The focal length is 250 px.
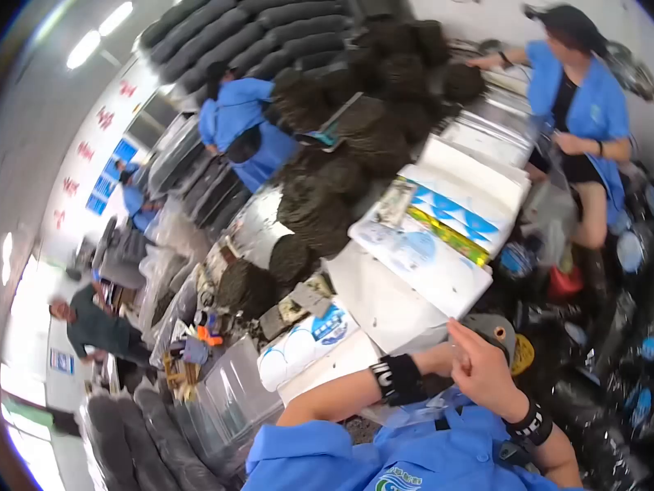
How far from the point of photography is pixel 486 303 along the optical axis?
114.7cm

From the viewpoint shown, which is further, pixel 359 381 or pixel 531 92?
pixel 531 92

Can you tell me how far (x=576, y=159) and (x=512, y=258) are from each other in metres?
0.624

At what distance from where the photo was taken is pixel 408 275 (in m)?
0.717

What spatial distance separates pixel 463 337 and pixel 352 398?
18.2 cm

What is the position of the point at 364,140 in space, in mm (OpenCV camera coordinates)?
(128, -376, 836)

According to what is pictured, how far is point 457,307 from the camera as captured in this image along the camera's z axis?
1.959 feet

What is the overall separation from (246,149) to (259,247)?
575 millimetres

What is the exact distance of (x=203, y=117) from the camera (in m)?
1.364

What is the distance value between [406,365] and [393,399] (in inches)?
2.96

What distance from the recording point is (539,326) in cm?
83.4

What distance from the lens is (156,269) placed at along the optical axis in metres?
1.441

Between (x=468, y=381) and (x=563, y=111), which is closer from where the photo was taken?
(x=468, y=381)

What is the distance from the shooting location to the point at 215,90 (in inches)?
50.73

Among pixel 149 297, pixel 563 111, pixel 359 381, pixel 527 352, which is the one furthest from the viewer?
pixel 149 297

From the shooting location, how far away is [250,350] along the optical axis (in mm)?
960

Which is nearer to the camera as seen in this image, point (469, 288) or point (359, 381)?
point (359, 381)

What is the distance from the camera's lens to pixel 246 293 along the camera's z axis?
0.914 meters

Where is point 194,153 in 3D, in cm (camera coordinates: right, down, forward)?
(-109.2, -75.4, 175.3)

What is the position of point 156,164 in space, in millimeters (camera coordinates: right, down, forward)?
(-1542, -732, 1782)

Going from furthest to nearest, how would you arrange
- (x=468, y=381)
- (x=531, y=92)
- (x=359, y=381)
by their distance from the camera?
1. (x=531, y=92)
2. (x=359, y=381)
3. (x=468, y=381)

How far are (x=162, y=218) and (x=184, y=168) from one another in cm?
60.6

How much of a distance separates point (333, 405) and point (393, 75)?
4.139 ft
